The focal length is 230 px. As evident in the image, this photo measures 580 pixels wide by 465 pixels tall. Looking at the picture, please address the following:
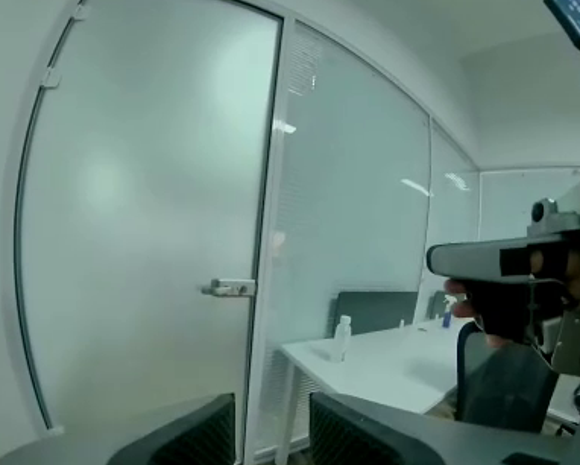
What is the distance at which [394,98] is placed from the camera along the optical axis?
142.3 cm

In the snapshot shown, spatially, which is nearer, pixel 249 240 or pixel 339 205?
pixel 249 240

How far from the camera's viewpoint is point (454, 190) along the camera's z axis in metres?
1.860

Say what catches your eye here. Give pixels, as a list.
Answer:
- glass door [152, 204]

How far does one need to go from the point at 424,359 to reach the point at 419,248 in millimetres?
853

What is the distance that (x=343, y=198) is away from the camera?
45.62 inches

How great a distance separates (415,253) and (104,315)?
1757 millimetres

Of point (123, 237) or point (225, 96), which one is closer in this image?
point (123, 237)

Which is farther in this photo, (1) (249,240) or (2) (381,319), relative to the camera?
(2) (381,319)

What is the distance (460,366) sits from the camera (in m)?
0.596

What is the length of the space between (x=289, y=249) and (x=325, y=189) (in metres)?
0.346

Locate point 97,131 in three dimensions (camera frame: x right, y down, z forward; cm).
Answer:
(-63.2, -37.8, 63.0)

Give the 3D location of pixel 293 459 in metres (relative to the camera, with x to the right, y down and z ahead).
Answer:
(0.046, 1.252, 0.892)

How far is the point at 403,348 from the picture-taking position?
1007mm

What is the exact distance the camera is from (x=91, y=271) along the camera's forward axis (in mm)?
606

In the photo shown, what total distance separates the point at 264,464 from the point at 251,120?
1.699 metres

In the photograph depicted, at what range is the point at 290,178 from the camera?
1.001m

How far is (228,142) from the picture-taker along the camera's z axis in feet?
2.877
